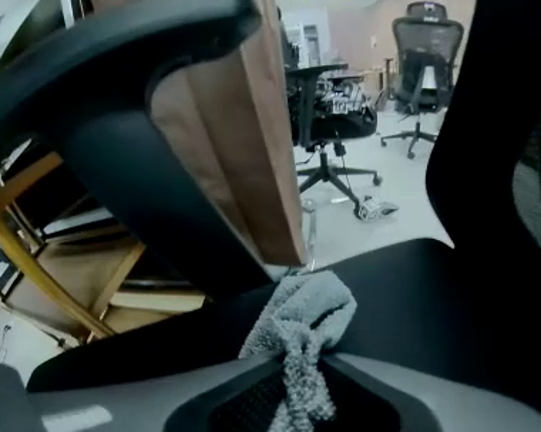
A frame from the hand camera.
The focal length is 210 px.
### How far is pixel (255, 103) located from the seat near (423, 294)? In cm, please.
38.6 centimetres

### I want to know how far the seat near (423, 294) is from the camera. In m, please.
0.119 metres

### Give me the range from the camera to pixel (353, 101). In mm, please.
830 millimetres

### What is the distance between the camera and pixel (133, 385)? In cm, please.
5.5 centimetres

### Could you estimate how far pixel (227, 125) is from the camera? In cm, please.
41.5 centimetres

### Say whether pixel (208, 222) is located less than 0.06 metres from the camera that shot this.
no

